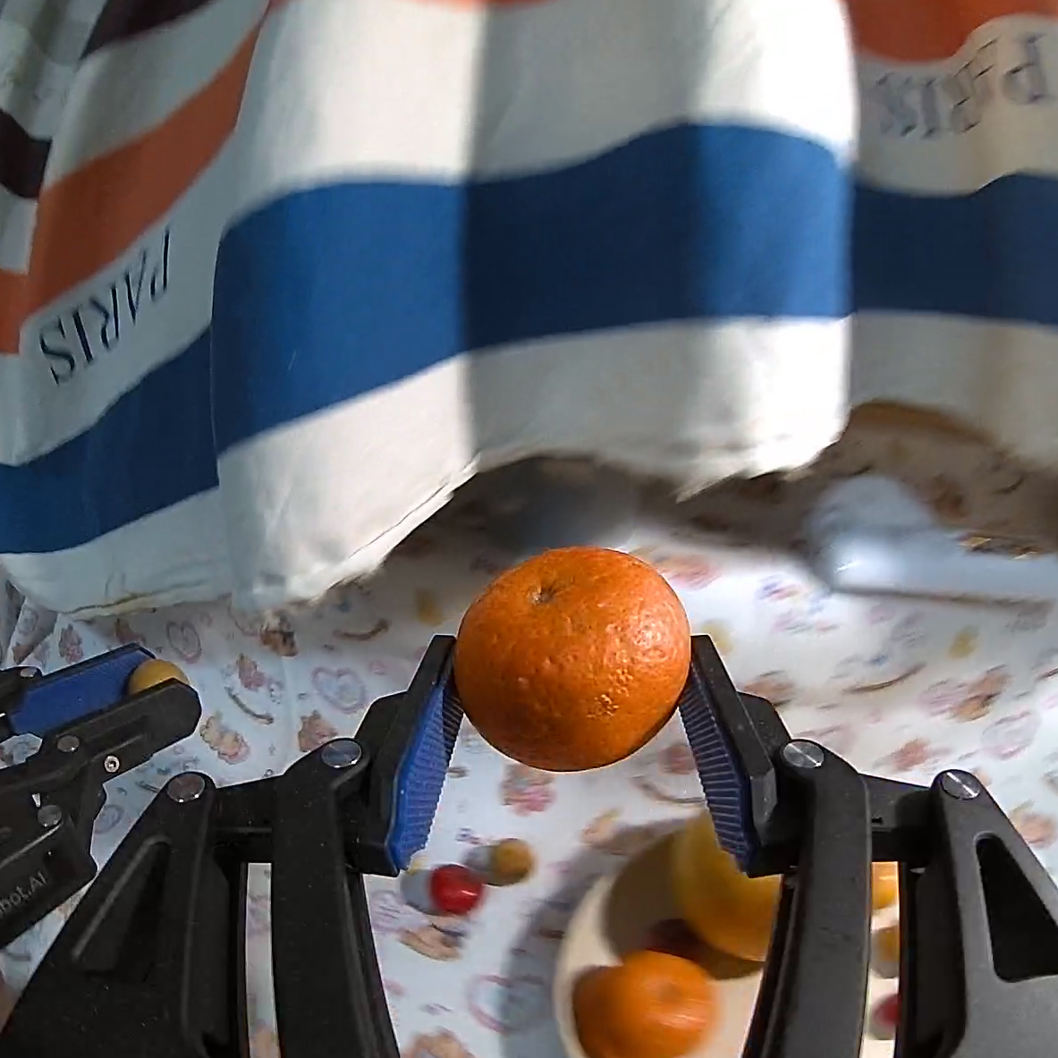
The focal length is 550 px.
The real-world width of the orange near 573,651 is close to 4.5 cm.
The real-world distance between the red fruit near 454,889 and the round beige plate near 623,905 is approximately 7.4 cm.
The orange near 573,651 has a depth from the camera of 9.3 cm.
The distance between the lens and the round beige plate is 19.2 cm.
